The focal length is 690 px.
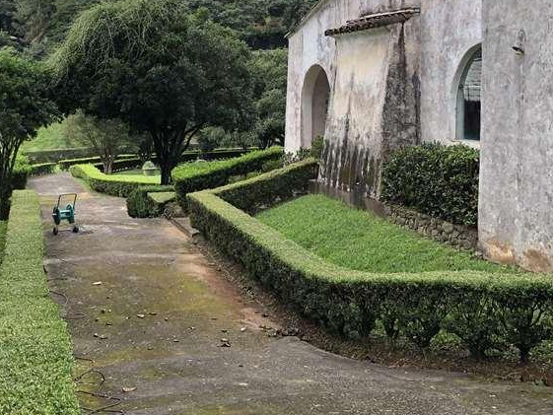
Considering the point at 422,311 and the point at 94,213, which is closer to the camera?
the point at 422,311

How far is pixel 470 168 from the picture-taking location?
1098 centimetres

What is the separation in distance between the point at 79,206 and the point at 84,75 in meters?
4.78

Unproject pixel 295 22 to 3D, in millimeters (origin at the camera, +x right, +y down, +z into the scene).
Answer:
(1274, -12568, 46487)

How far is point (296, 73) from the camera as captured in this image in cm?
2119

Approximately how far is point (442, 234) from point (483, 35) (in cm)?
324

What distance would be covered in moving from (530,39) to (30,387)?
736 centimetres

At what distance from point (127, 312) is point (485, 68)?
5.95m

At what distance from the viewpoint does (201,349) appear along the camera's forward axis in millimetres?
7691

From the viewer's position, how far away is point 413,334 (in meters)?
7.40

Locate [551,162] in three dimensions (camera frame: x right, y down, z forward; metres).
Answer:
(3.29, -0.57, 8.74)

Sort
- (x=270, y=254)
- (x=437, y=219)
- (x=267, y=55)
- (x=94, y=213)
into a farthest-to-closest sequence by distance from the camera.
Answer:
1. (x=267, y=55)
2. (x=94, y=213)
3. (x=437, y=219)
4. (x=270, y=254)

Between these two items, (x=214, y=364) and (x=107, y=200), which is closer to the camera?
(x=214, y=364)

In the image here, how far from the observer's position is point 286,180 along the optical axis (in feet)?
57.4

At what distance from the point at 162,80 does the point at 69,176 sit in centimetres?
1707

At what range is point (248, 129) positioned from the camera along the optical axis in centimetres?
2939

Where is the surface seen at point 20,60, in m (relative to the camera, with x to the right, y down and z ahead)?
(-7.56, -4.32, 19.54)

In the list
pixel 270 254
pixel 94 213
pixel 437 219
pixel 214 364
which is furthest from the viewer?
pixel 94 213

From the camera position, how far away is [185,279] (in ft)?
36.7

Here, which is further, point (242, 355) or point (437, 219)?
point (437, 219)

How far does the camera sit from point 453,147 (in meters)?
11.9

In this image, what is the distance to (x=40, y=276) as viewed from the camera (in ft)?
26.3

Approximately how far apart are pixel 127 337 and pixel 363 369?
273cm
